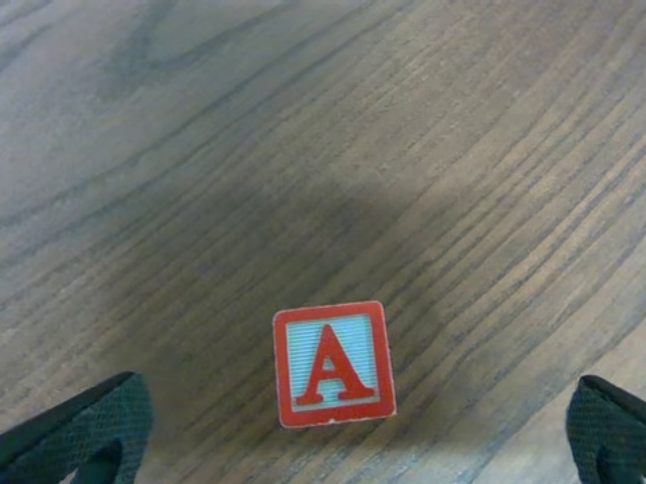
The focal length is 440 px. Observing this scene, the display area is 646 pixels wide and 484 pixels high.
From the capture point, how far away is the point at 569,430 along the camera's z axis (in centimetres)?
9.2

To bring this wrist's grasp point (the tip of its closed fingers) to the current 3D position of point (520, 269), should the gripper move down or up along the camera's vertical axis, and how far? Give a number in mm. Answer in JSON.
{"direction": "up", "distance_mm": 24}

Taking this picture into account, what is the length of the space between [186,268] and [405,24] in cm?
13.2

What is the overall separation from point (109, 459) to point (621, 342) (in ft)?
0.496

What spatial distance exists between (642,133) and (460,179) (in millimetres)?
76

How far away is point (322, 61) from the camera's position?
6.99 inches

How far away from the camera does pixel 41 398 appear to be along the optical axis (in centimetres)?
14.6

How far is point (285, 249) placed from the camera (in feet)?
0.512

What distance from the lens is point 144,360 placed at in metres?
0.148

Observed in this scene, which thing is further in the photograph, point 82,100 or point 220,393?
point 82,100

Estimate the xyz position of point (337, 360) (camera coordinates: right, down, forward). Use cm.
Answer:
(0.4, 3.1, 11.4)

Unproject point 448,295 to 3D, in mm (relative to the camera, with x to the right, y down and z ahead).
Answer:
(43, 18, 148)

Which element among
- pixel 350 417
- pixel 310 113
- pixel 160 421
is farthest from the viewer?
pixel 310 113

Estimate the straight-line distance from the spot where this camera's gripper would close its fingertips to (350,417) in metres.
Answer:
0.019

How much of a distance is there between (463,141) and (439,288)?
0.058m

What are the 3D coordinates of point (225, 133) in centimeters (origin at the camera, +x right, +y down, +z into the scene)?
(-3.7, -4.1, 17.0)

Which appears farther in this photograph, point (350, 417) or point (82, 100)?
point (82, 100)

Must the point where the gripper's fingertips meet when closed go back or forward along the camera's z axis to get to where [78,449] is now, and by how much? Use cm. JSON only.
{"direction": "back", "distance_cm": 1.9}

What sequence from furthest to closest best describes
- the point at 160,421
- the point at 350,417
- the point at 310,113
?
the point at 310,113 > the point at 160,421 > the point at 350,417

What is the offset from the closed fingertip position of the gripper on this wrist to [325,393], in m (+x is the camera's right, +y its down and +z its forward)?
(-0.006, 0.005, 0.017)

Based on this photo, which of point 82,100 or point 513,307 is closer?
point 513,307

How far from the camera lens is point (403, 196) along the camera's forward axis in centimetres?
15.9

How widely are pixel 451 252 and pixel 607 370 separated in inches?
2.53

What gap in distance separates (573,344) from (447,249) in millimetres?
53

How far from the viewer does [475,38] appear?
0.177m

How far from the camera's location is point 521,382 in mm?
138

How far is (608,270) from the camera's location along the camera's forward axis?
0.146m
